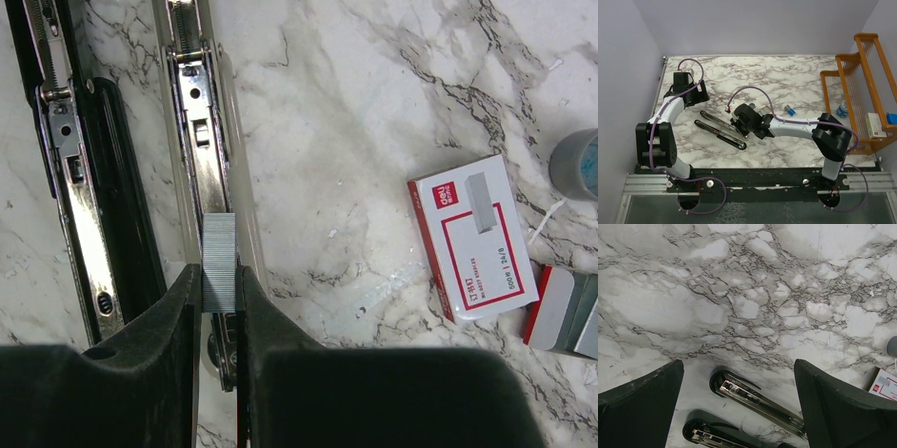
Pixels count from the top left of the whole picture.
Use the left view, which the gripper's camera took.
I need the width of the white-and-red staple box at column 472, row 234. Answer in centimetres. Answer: 4.1 centimetres.
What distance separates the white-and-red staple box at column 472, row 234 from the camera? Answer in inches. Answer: 7.1 inches.
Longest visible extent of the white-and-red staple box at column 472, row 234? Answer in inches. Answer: 2.7 inches.
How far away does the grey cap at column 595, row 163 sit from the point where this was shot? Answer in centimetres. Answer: 17.8 centimetres.
